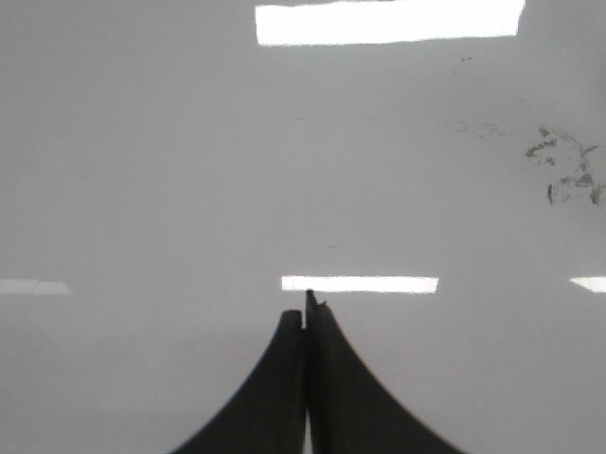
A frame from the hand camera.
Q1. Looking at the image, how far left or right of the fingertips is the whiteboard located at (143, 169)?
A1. 12.4 cm to the left

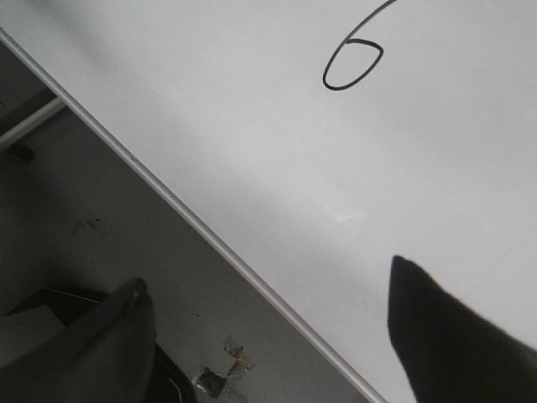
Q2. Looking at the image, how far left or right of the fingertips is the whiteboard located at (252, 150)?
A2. 1.8 cm to the left

